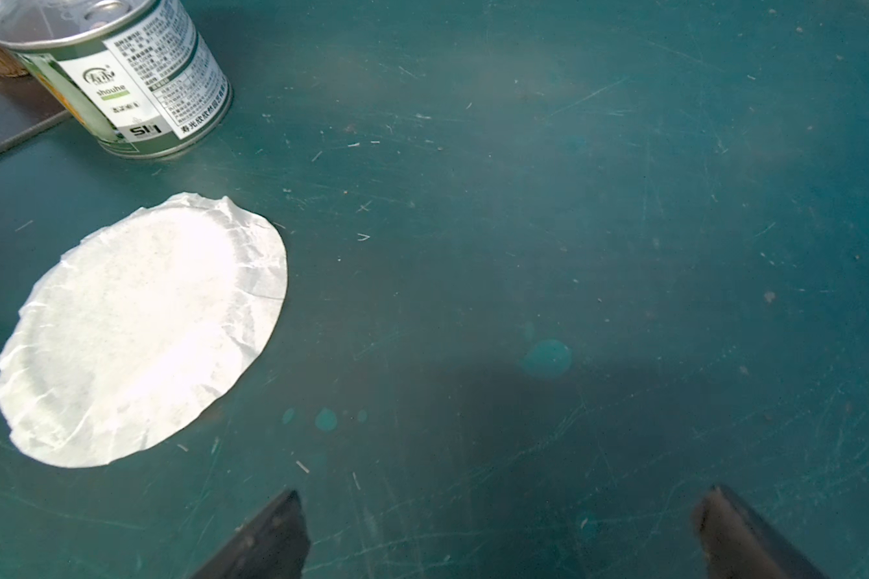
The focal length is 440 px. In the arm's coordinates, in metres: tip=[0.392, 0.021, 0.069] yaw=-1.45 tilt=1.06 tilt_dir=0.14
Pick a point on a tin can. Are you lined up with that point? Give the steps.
Tin can: at (113, 47)
Where the gripper would land if it went straight down: (496, 554)
Gap right in the image ≈ -0.175 m
Gap up in the image ≈ 0.179 m
Image right, in the arm's axes = (cos(yaw), sin(yaw)) = (cos(-1.45), sin(-1.45)) = (0.121, -0.993)
Image up, in the arm's axes = (-sin(yaw), cos(yaw)) = (0.993, 0.121)
Move = gap right * image right + gap up * image up = -0.175 * (0.121, -0.993) + 0.179 * (0.993, 0.121) = (0.157, 0.195) m
Goal = tip + move = (0.392, 0.021) + (0.157, 0.195) = (0.549, 0.216) m
Distance to move = sqrt(0.157^2 + 0.195^2) = 0.250 m
Lined up (within 0.02 m)? 0.250 >= 0.02, so no
